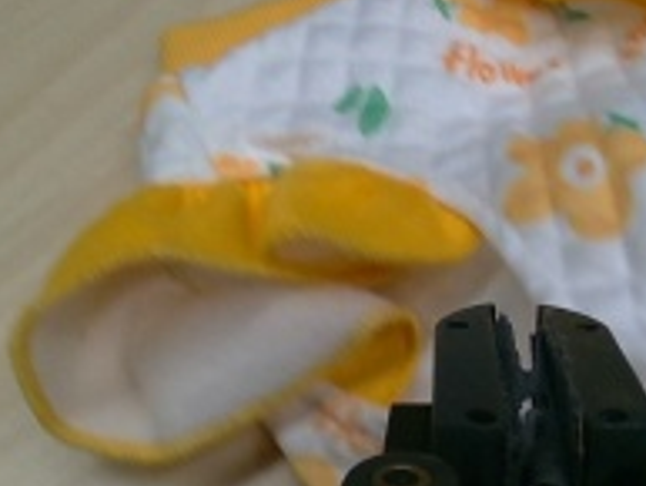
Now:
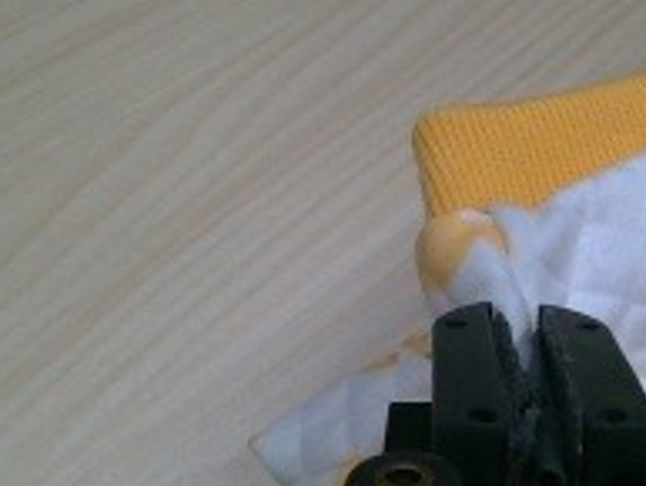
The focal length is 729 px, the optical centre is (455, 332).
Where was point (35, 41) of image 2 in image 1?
out of view
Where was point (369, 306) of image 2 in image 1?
hidden
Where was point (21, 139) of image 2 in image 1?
out of view
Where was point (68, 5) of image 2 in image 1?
out of view
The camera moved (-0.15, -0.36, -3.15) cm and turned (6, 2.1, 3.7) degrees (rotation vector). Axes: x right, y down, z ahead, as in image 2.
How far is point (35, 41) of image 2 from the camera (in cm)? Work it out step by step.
Same point in image 1: out of view, so can't triangulate
Depth by eye ~ 25.0 cm
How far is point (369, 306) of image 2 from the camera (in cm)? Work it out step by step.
Same point in image 1: hidden, so can't triangulate
Depth by eye ~ 20.7 cm
